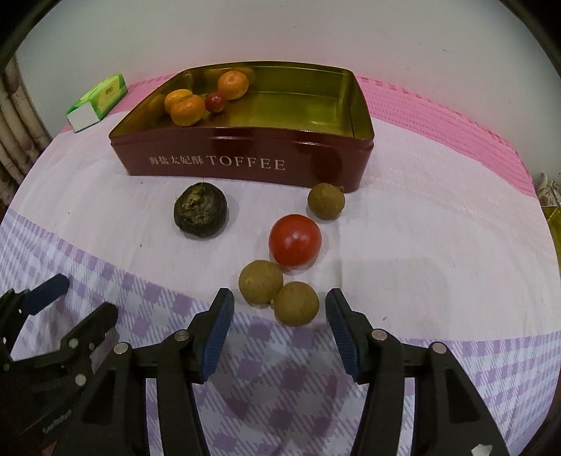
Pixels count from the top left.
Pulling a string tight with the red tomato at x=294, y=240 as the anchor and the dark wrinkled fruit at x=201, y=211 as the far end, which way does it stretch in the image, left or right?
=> Left
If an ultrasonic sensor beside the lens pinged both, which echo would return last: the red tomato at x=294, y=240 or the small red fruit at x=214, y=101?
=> The small red fruit
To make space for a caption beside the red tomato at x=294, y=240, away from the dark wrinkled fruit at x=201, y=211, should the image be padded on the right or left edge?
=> Right
